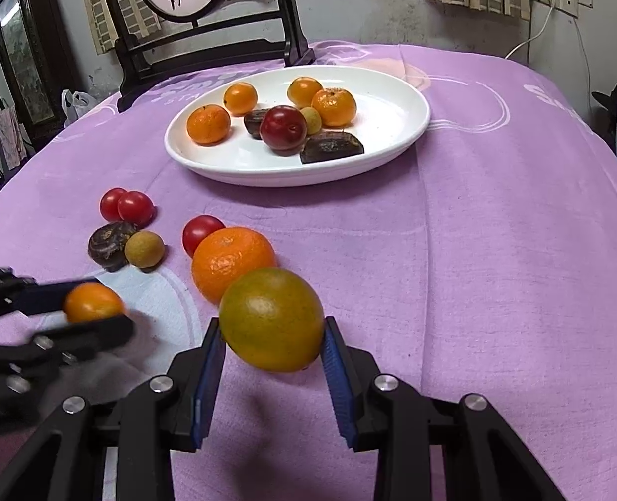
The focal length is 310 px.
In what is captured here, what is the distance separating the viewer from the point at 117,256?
18.6 centimetres

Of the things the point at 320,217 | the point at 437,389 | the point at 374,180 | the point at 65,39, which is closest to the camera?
the point at 437,389

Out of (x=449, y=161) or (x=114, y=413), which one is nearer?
(x=114, y=413)

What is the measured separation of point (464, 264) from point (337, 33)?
1024mm

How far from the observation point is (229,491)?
9.9 centimetres

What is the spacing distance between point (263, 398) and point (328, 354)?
0.051 metres

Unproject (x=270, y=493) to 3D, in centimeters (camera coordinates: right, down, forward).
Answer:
(-1.3, 10.3, 9.9)

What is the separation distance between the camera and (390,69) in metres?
0.348

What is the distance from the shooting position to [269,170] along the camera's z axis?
0.186m

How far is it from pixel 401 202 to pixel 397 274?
6.2cm

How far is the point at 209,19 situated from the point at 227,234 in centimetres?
117.3

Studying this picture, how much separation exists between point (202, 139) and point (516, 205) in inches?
10.94

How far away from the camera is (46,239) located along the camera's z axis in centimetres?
22.8

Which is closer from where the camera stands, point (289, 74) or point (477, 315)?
point (477, 315)

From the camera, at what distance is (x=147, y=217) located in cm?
21.7

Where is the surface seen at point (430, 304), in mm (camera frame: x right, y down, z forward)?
(65, 28, 151)

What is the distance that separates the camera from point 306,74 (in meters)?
0.344

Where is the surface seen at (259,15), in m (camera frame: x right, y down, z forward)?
(-0.064, -0.362, 0.364)

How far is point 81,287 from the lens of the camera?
13.4 cm

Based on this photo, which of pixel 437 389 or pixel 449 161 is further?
pixel 449 161

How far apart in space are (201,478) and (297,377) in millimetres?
67

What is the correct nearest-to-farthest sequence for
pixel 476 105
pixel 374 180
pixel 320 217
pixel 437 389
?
pixel 437 389, pixel 320 217, pixel 374 180, pixel 476 105

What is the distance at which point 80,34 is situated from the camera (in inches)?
36.16
